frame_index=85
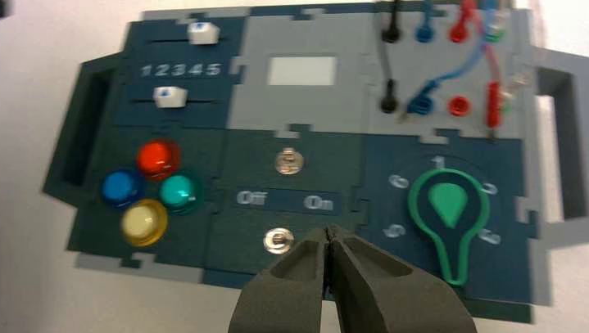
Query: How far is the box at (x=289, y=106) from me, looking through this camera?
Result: Close to 255 mm.
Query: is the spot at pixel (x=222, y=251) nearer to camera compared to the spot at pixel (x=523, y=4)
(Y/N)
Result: Y
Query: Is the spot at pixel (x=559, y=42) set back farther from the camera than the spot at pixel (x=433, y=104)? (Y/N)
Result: Y
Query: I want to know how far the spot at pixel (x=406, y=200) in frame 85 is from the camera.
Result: Estimated at 217 mm.
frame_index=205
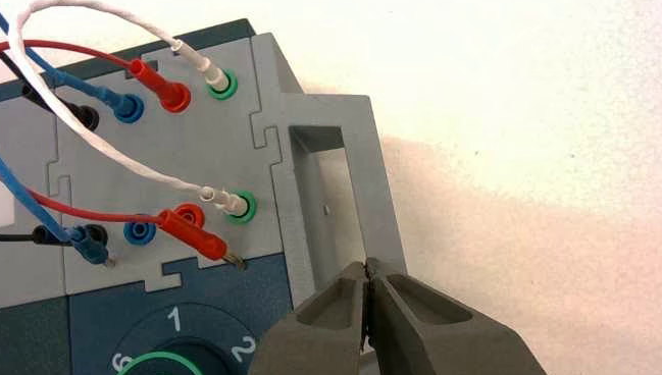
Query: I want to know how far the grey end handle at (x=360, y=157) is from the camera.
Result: The grey end handle at (x=360, y=157) sits about 179 mm away.
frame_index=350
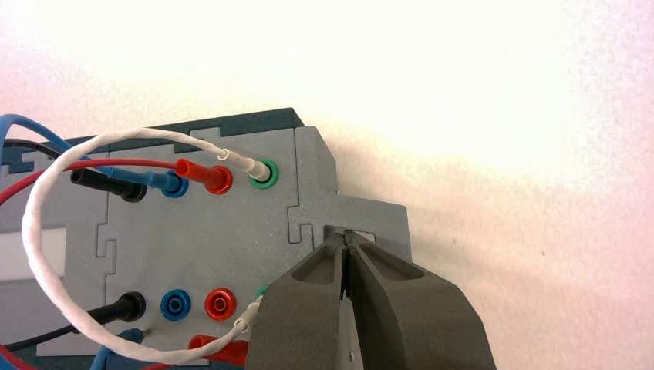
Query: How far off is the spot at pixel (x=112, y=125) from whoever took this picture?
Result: 276 mm.
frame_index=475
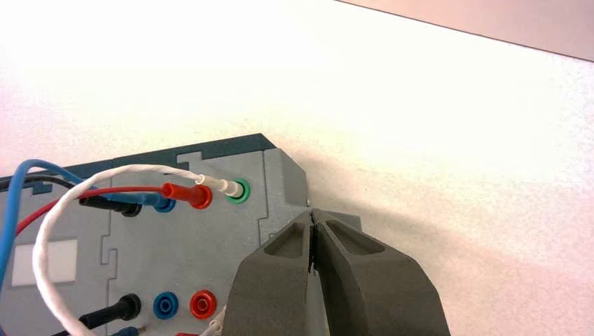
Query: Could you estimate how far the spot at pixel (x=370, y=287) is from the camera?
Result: It's roughly 72 mm from the lens.
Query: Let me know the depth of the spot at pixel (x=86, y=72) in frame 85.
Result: Estimated at 304 mm.
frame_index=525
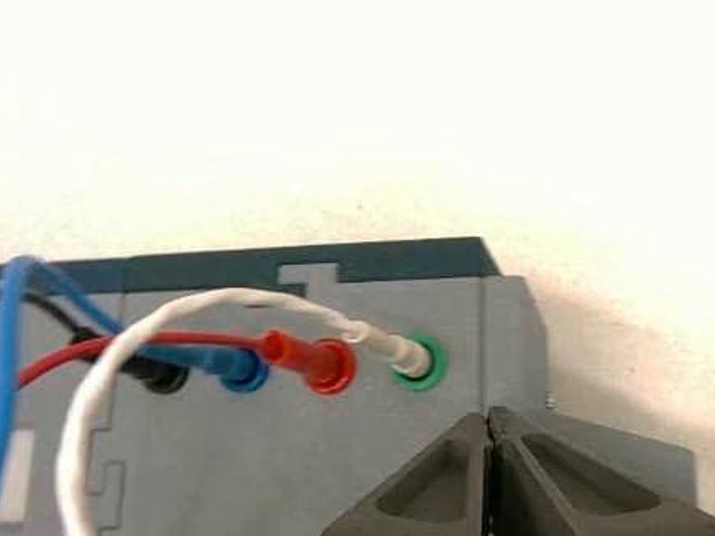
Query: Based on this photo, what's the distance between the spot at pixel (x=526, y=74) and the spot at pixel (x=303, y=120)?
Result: Close to 94 mm.
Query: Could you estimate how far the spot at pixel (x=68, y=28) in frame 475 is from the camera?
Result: It's about 344 mm away.
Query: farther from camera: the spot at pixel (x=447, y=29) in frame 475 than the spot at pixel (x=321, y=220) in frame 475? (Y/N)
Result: Y
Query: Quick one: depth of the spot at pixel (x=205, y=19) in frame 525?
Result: 334 mm, roughly.
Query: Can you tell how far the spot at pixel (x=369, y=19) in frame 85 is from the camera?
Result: 262 mm.
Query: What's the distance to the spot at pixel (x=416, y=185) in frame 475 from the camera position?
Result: 227 mm from the camera.
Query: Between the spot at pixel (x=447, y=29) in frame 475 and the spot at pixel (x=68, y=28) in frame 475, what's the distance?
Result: 404 mm or so.
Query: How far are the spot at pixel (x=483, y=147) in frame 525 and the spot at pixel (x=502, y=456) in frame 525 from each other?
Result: Somewhere around 177 mm.
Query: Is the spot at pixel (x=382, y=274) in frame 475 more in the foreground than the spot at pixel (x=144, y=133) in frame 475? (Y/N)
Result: Y
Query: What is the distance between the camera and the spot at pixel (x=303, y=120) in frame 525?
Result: I'd estimate 302 mm.
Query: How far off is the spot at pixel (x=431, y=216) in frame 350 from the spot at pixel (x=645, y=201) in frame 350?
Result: That's roughly 128 mm.
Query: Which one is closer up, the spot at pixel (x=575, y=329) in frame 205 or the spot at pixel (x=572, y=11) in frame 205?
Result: The closer one is the spot at pixel (x=575, y=329) in frame 205.
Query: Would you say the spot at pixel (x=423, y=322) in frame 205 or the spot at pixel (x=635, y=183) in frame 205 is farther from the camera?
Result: The more distant is the spot at pixel (x=635, y=183) in frame 205.
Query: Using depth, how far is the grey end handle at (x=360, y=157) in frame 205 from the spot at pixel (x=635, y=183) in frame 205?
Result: It comes to 170 mm.
